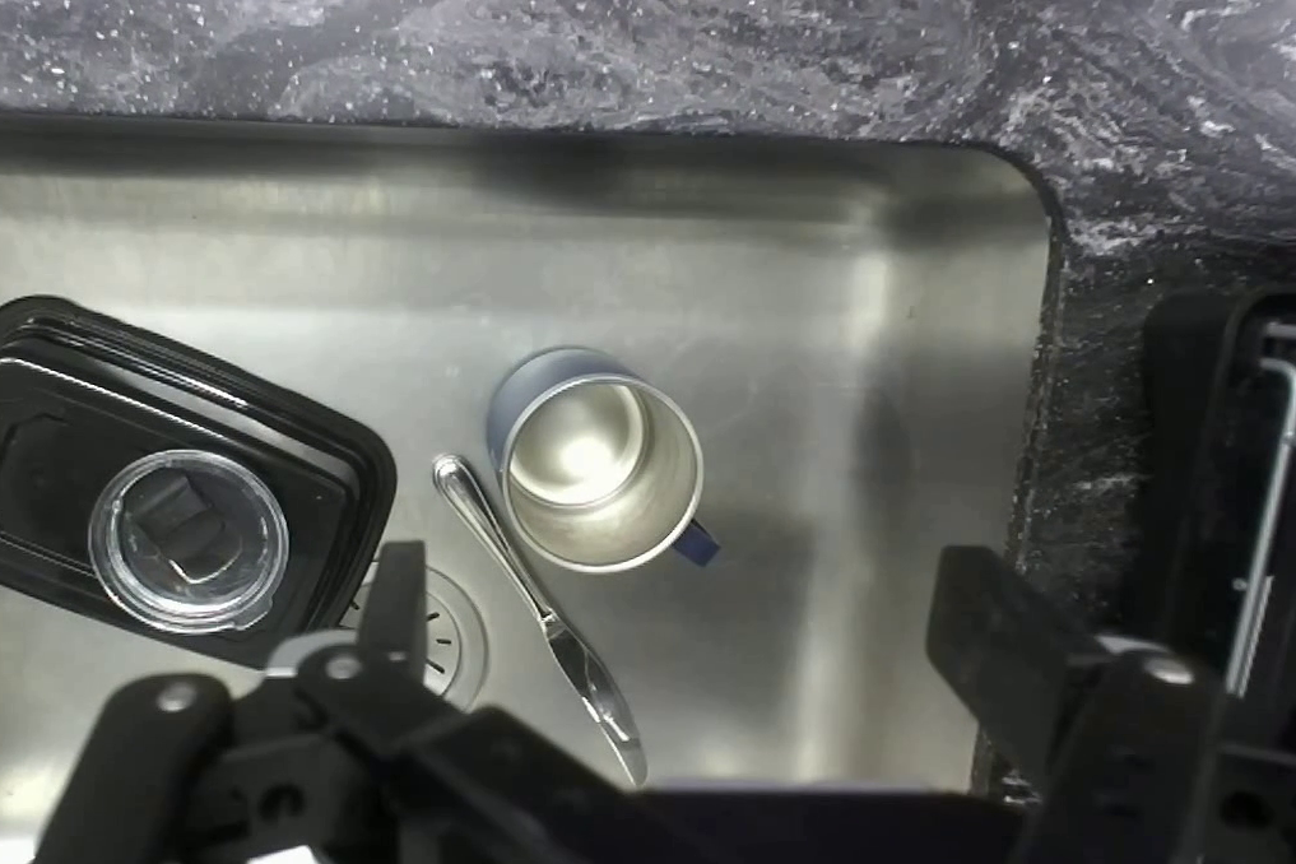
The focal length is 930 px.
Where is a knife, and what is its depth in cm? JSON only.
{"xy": [546, 619], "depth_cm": 51.5}
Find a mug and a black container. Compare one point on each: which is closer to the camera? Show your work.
Mug: at (595, 461), depth ≈ 49.5 cm
Black container: at (17, 473), depth ≈ 42.9 cm
Depths: 42.9 < 49.5
Closer to the camera: black container
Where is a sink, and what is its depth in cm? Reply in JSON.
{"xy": [793, 384], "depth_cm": 50.4}
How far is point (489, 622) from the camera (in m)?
0.520
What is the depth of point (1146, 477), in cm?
37.3
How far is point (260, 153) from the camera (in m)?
0.451
